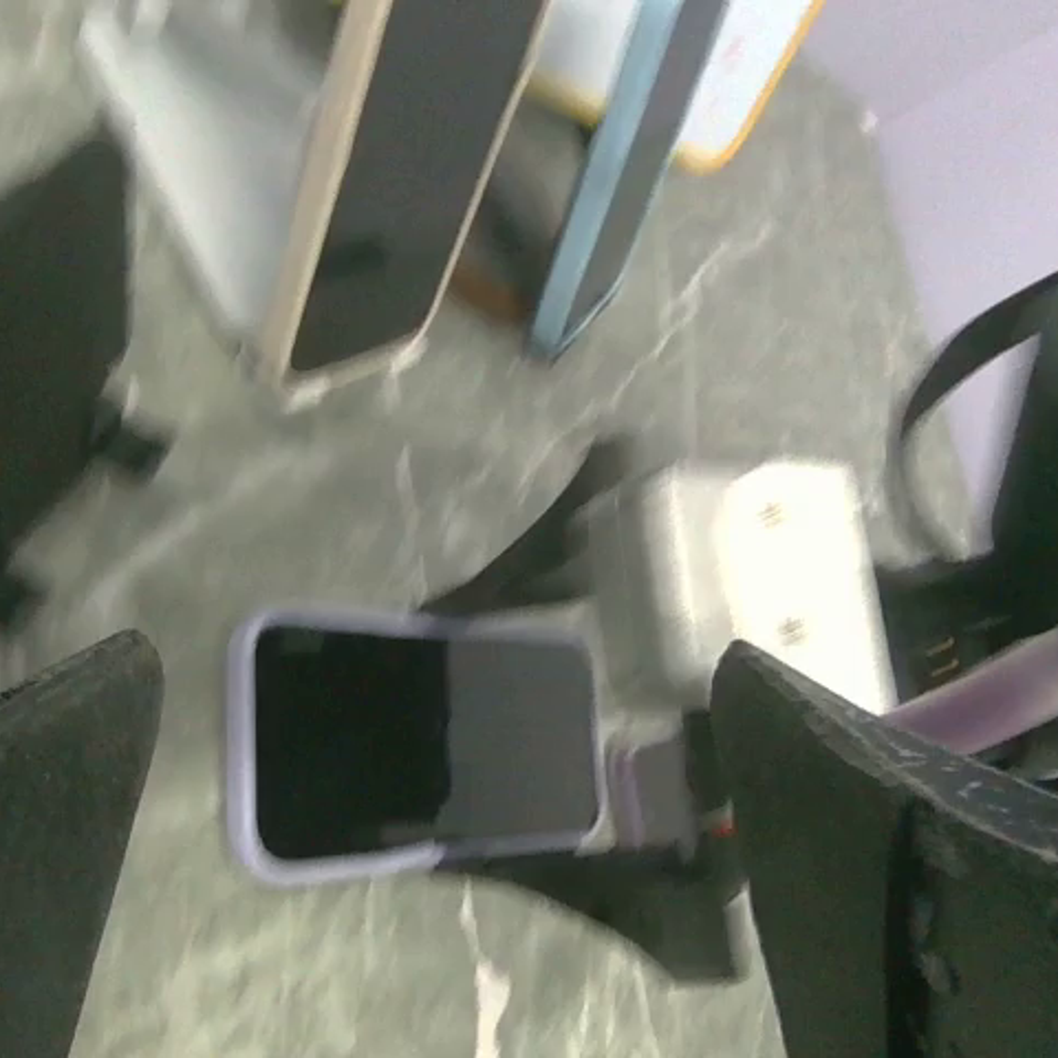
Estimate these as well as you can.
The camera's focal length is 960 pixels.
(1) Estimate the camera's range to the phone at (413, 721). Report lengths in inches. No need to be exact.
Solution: 12 in.
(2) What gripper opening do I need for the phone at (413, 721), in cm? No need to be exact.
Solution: 8 cm.
